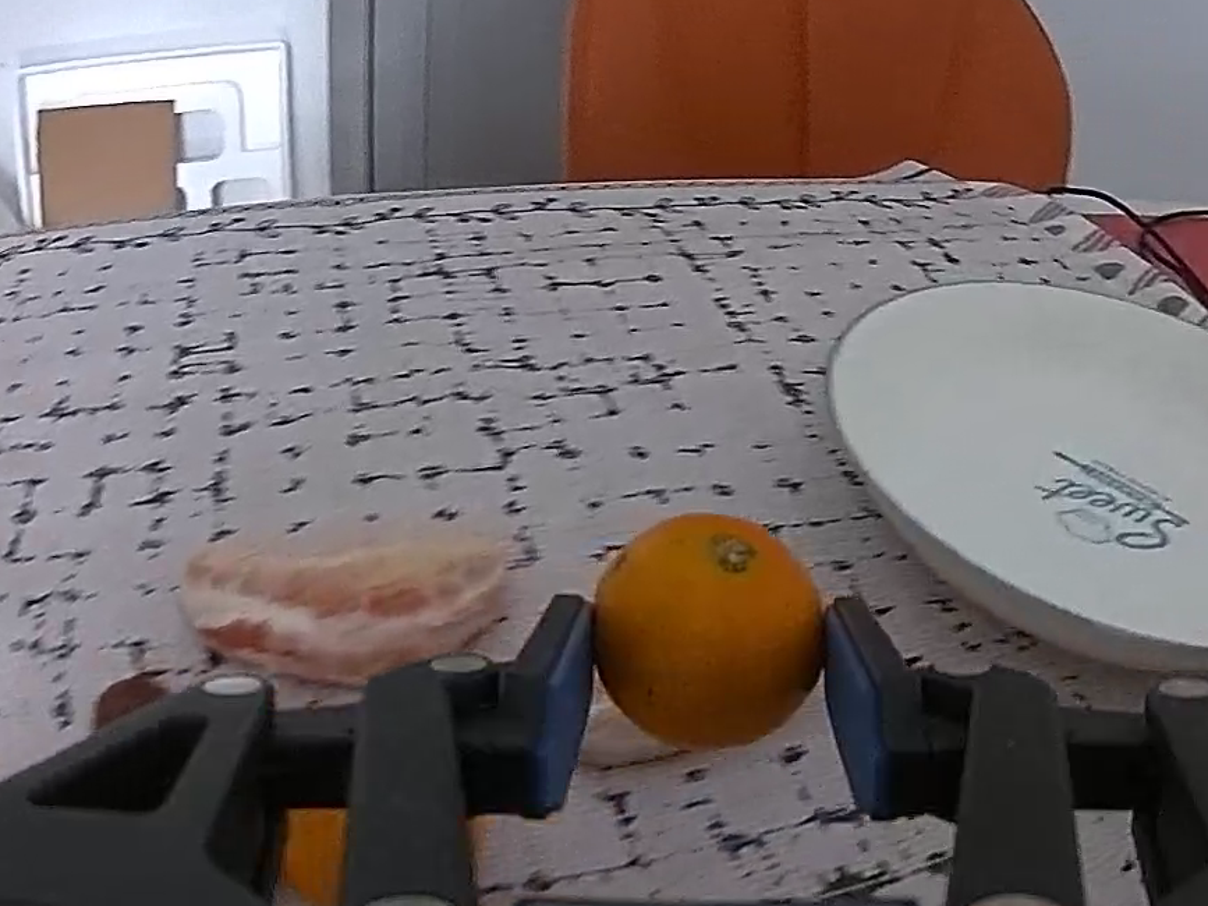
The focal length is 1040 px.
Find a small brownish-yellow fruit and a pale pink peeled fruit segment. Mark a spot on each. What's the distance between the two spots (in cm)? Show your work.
Small brownish-yellow fruit: pixel (705, 611), depth ≈ 14.0 cm
Pale pink peeled fruit segment: pixel (325, 604), depth ≈ 23.2 cm
Difference in the image plane ≈ 9.5 cm
Depth difference = 23.2 - 14.0 = 9.2 cm
Total distance = √(difference in the image plane² + depth difference²) = √(9.5² + 9.2²) = 13.2 cm
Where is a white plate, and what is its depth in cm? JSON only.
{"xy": [1084, 459], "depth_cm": 35.3}
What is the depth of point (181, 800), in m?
0.07
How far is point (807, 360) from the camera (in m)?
0.39
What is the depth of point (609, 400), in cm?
35.2
